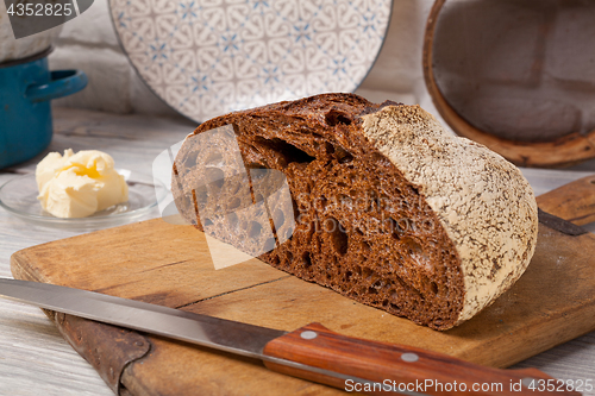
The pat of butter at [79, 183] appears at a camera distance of 545 mm.
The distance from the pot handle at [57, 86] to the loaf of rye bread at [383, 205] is 333 mm.
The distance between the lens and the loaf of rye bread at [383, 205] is 435 mm.
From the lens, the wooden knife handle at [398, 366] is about 373 mm away.
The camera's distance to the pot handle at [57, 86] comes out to 663 mm.
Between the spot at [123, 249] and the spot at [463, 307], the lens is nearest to the spot at [463, 307].
